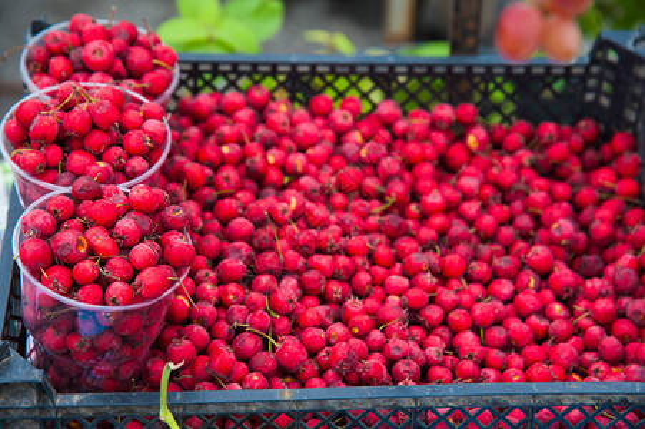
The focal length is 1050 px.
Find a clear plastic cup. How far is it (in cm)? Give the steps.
Location: (89, 328)
Edge pixels: (13, 252), (140, 369)
Span in pixels = √((140 − 13)² + (369 − 252)²) = 173 px
Physical span ≈ 9.2 cm
Distance = focal length × physical span ÷ span in pixels = 1050 × 9.2 ÷ 173 = 55.8 cm
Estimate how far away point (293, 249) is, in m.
0.69
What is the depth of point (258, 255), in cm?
68.5
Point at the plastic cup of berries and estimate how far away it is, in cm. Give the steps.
Location: (99, 282)
Edge pixels: (76, 391), (116, 188)
Span in pixels = √((116 − 76)² + (391 − 188)²) = 207 px
Physical span ≈ 11.1 cm
Distance = focal length × physical span ÷ span in pixels = 1050 × 11.1 ÷ 207 = 56.3 cm
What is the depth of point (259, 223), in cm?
70.3
